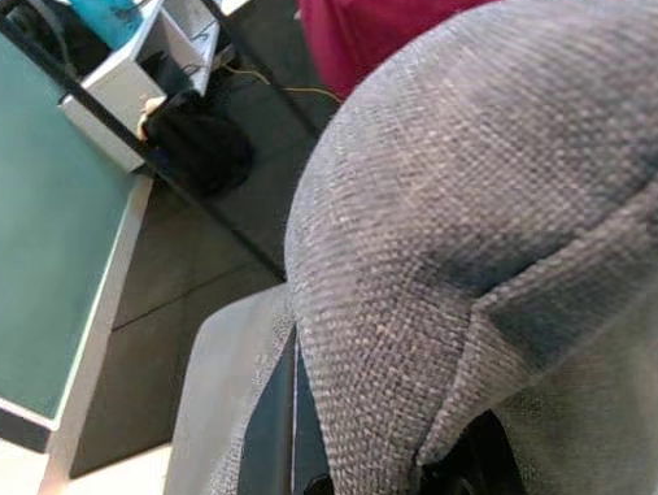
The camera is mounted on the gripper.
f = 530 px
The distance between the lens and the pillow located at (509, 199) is 0.06m.
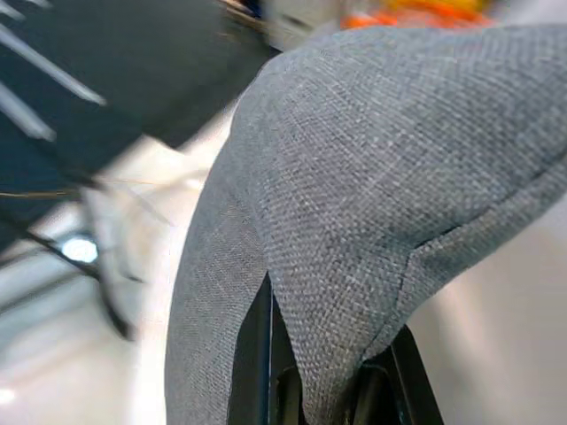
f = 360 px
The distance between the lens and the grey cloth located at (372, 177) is 0.06m.
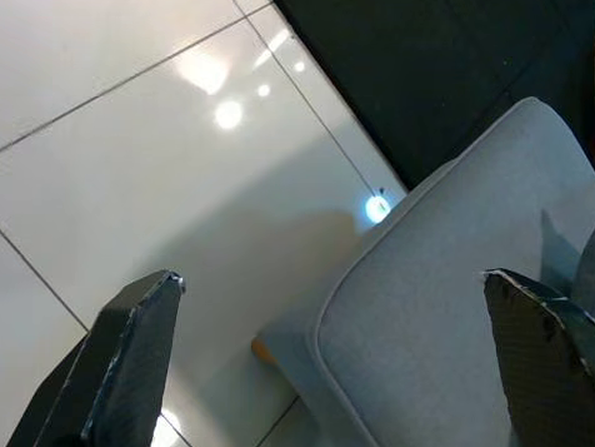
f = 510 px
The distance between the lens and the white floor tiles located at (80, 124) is 0.79m.
